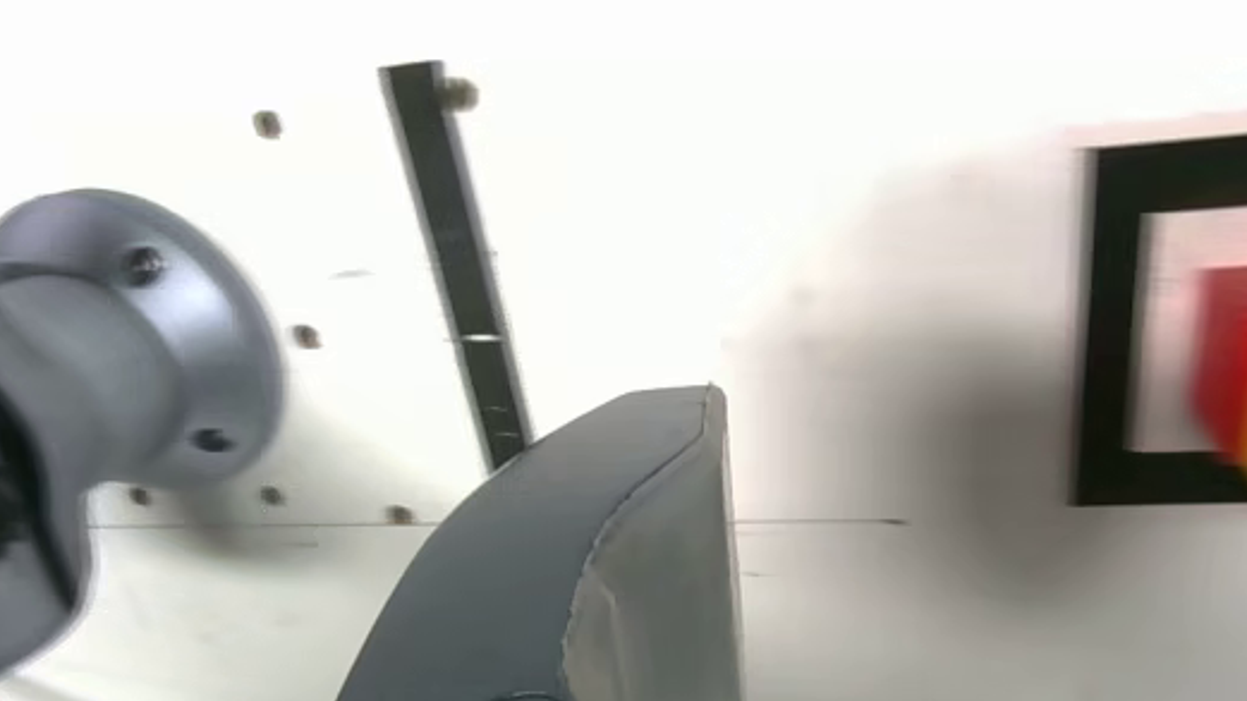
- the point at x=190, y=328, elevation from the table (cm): 1.7
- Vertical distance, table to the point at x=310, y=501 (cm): 0.0
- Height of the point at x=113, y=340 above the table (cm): 3.7
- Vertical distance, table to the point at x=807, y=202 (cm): 0.0
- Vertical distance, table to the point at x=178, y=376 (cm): 2.3
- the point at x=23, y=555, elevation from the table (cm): 9.5
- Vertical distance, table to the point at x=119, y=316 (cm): 2.9
